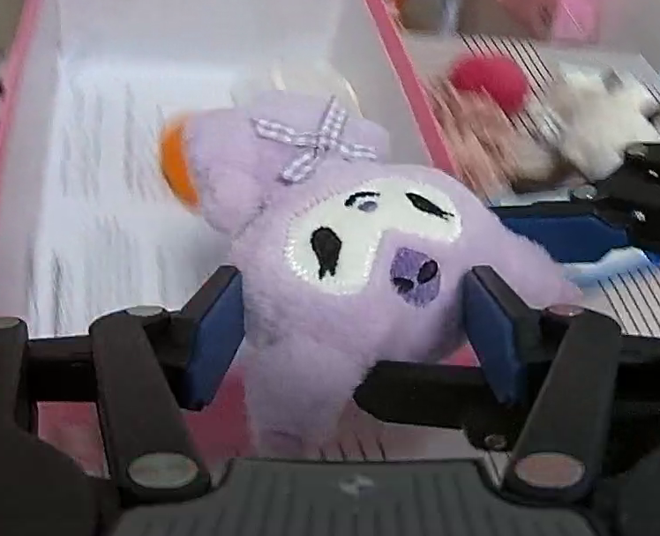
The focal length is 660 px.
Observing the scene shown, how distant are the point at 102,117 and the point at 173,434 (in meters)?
0.375

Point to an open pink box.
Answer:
[26, 147]

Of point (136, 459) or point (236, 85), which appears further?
point (236, 85)

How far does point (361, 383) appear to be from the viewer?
0.502 ft

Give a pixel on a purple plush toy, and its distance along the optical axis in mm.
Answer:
(362, 262), 154 mm

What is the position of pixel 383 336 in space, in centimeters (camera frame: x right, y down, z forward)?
(1.2, 1.6, 15.1)

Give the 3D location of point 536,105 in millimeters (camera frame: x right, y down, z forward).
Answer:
(174, -132, 520)

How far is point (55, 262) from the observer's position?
1.120ft

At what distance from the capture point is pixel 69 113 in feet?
1.315

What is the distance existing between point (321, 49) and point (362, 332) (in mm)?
344

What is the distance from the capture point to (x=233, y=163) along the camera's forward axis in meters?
0.178

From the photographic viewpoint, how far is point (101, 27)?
1.327ft

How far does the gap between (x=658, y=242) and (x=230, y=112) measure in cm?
12.9

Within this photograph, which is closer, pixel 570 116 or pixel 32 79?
pixel 32 79

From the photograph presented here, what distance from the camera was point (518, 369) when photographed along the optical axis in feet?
0.368

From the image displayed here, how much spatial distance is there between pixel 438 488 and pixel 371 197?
0.370ft

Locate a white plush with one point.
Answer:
(600,116)

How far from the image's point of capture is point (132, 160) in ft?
1.289

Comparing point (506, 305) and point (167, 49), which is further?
point (167, 49)

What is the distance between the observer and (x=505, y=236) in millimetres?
172

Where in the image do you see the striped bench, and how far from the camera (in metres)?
(635, 306), 0.411 metres
